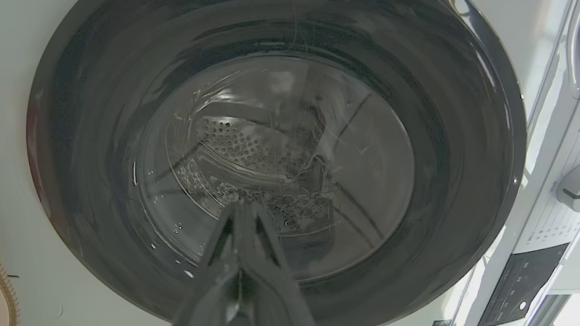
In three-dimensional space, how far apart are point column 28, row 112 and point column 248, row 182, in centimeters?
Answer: The 3D distance between point column 28, row 112 and point column 248, row 182 comes to 23.4 cm.
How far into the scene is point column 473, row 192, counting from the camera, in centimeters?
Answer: The camera sees point column 473, row 192 at a depth of 35.5 cm.
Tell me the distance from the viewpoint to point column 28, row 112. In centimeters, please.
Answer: From the viewpoint of this photo, point column 28, row 112 is 29.7 cm away.
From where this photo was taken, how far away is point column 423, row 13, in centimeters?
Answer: Point column 423, row 13 has a depth from the camera of 28.4 cm.
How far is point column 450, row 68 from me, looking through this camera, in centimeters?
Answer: Point column 450, row 68 is at a depth of 29.8 cm.
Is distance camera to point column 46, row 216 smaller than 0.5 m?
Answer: Yep
